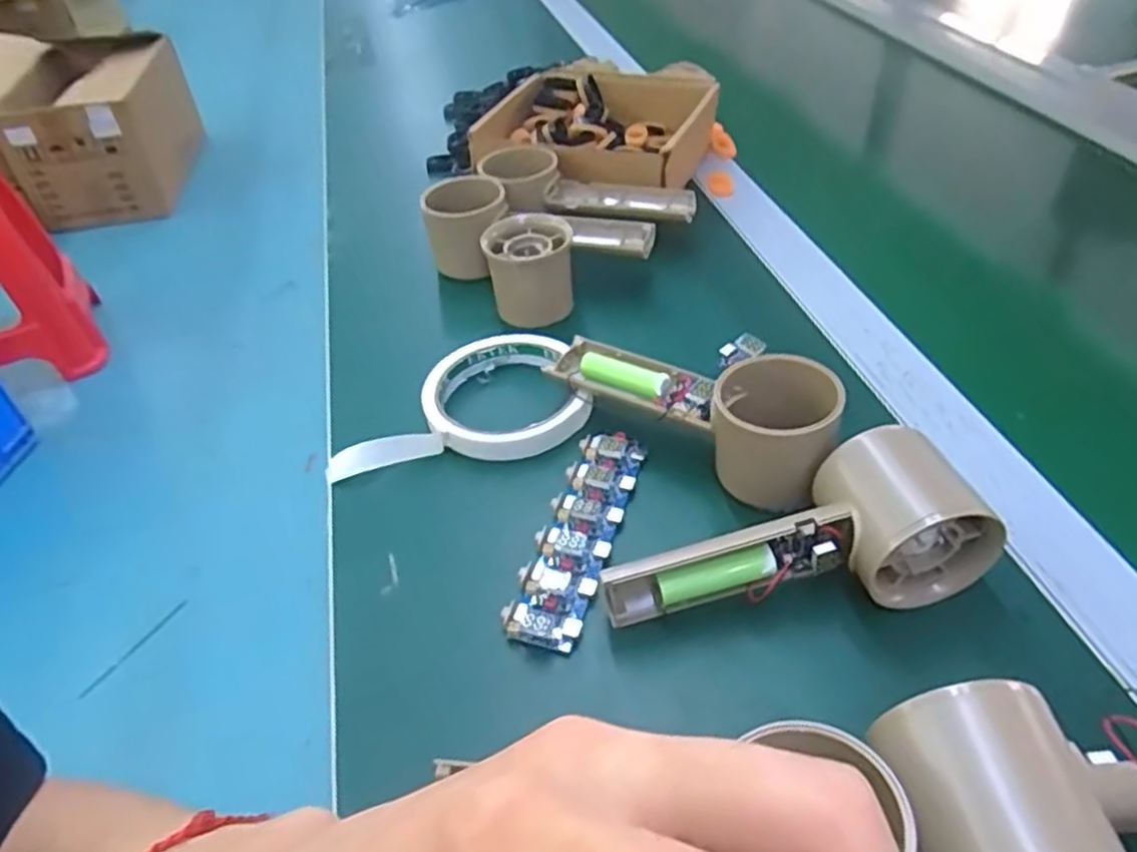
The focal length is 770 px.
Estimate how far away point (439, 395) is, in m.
0.43
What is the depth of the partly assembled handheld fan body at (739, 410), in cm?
40.4
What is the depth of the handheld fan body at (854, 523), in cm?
31.6
